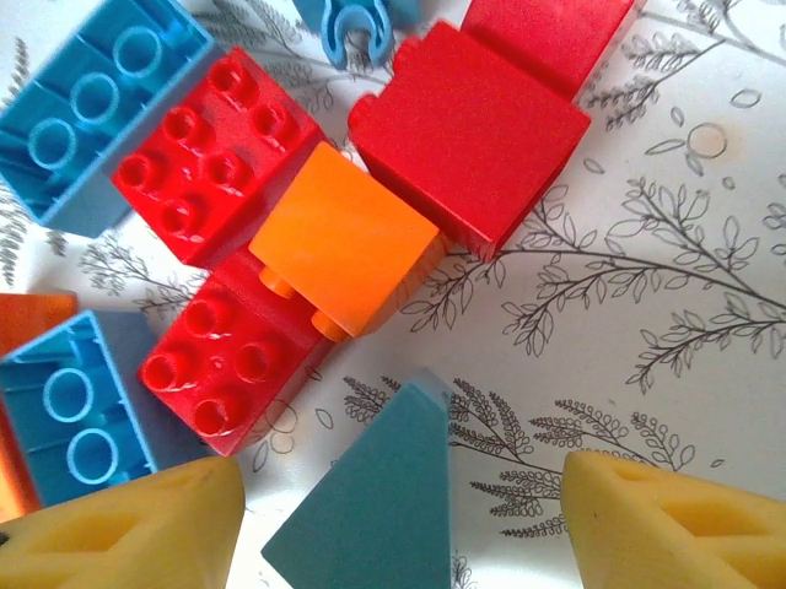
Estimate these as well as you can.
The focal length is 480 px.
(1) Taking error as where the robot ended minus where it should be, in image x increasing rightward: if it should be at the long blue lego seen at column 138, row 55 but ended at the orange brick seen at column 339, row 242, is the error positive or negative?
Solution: Positive
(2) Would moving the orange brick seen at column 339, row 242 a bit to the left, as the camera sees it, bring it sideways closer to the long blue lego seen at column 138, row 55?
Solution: Yes
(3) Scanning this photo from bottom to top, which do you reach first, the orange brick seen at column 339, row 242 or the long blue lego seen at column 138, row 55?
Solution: The orange brick
